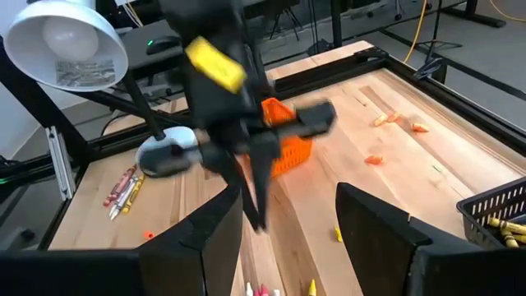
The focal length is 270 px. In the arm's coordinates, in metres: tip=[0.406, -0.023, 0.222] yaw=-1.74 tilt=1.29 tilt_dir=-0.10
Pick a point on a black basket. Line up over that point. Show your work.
Black basket: pixel (499, 202)
Going straight down, the gripper lands: below the picture
Offset right in the picture ≈ 0.200 m
Offset up in the picture ≈ 0.115 m
Picture right, in the arm's axes = (cos(yaw), sin(yaw)) = (cos(-1.74), sin(-1.74)) = (-0.168, -0.986)
Picture up, in the arm's axes = (-sin(yaw), cos(yaw)) = (0.986, -0.168)
Move = offset right × picture right + offset up × picture up = 0.200 × (-0.168, -0.986) + 0.115 × (0.986, -0.168) = (0.080, -0.217) m
New position = tip + move = (0.406, -0.023) + (0.080, -0.217) = (0.486, -0.240) m
Length of the move = √(0.080² + (-0.217)²) = 0.231 m
Lined up before the move (within 0.02 m)? 0.231 ≥ 0.02, so no
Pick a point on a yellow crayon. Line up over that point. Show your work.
Yellow crayon: pixel (505, 225)
Going straight down, the gripper lands: below the picture
Offset right in the picture ≈ 0.204 m
Offset up in the picture ≈ 0.103 m
Picture right, in the arm's axes = (cos(yaw), sin(yaw)) = (cos(-1.74), sin(-1.74)) = (-0.168, -0.986)
Picture up, in the arm's axes = (-sin(yaw), cos(yaw)) = (0.986, -0.168)
Move = offset right × picture right + offset up × picture up = 0.204 × (-0.168, -0.986) + 0.103 × (0.986, -0.168) = (0.067, -0.218) m
New position = tip + move = (0.406, -0.023) + (0.067, -0.218) = (0.473, -0.241) m
Length of the move = √(0.067² + (-0.218)²) = 0.228 m
Lined up before the move (within 0.02 m)? 0.228 ≥ 0.02, so no
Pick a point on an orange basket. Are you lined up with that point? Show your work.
Orange basket: pixel (297, 147)
Going straight down, the gripper lands: below the picture
Offset right in the picture ≈ -0.005 m
Offset up in the picture ≈ 0.258 m
Picture right, in the arm's axes = (cos(yaw), sin(yaw)) = (cos(-1.74), sin(-1.74)) = (-0.168, -0.986)
Picture up, in the arm's axes = (-sin(yaw), cos(yaw)) = (0.986, -0.168)
Move = offset right × picture right + offset up × picture up = -0.005 × (-0.168, -0.986) + 0.258 × (0.986, -0.168) = (0.255, -0.038) m
New position = tip + move = (0.406, -0.023) + (0.255, -0.038) = (0.661, -0.061) m
Length of the move = √(0.255² + (-0.038)²) = 0.258 m
Lined up (within 0.02 m)? 0.258 ≥ 0.02, so no
